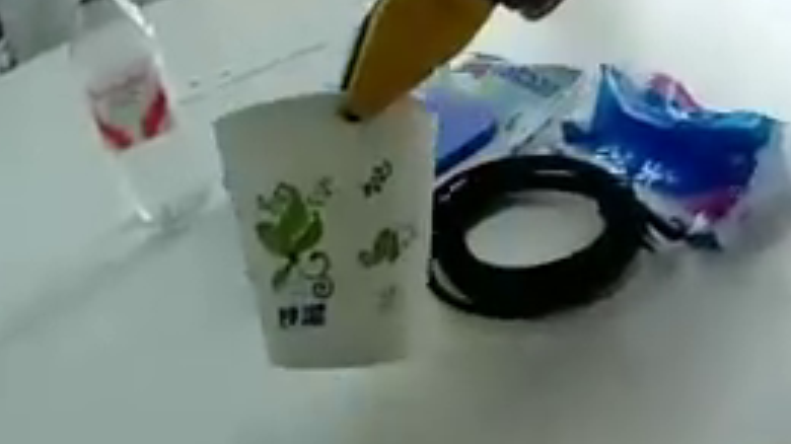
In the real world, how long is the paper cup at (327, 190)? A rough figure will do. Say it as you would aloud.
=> Eight centimetres
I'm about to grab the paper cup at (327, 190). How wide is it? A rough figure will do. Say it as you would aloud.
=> Six centimetres
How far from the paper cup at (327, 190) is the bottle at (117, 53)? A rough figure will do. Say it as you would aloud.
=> Twenty-two centimetres
